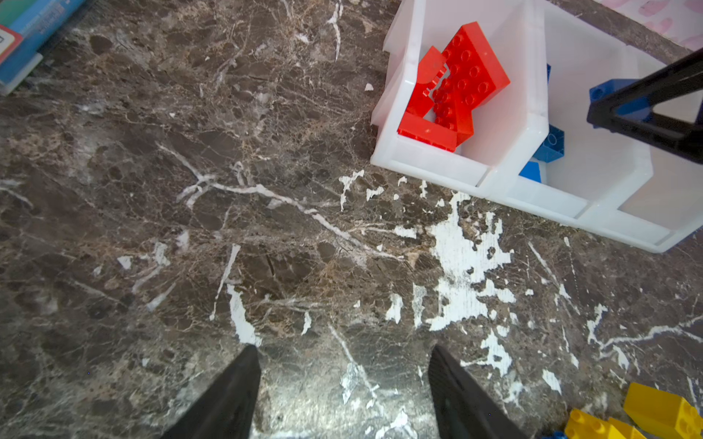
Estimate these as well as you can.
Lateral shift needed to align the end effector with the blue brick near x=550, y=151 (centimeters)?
24.1cm to the right
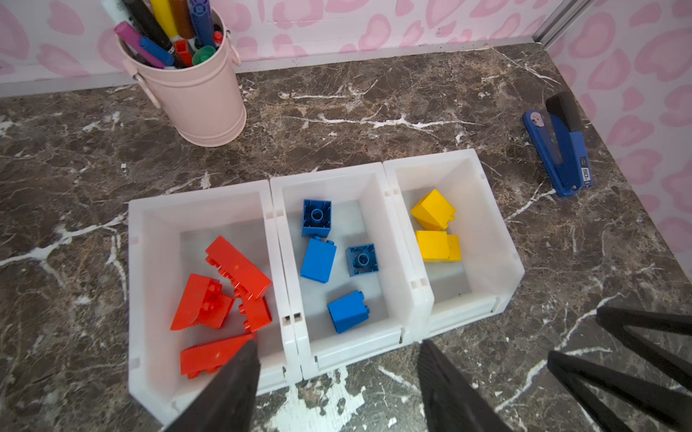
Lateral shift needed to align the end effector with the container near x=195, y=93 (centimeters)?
14.0cm to the left
